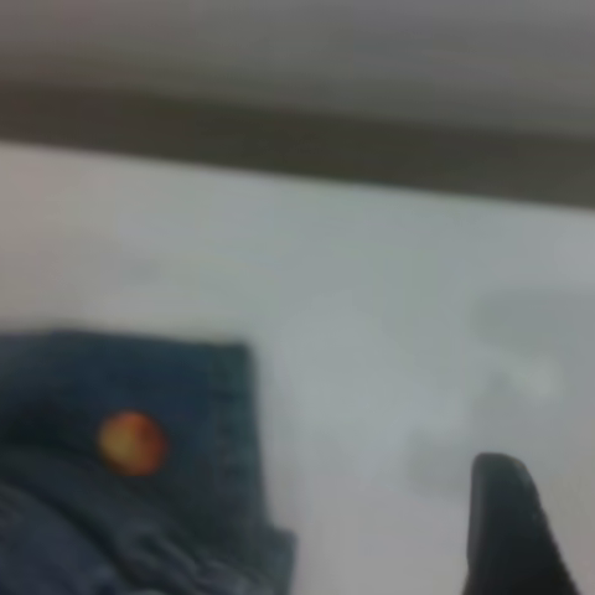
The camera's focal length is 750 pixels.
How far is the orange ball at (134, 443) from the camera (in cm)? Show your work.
Actual span ≈ 3.2 cm
Edges: (99, 443), (166, 443)
Apparent span = 166 − 99 = 67 px
Depth = focal length × actual span ÷ apparent span = 750 × 3.2 ÷ 67 = 35.8 cm
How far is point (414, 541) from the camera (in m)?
0.365
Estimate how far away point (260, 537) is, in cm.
34.7
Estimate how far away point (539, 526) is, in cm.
10.0
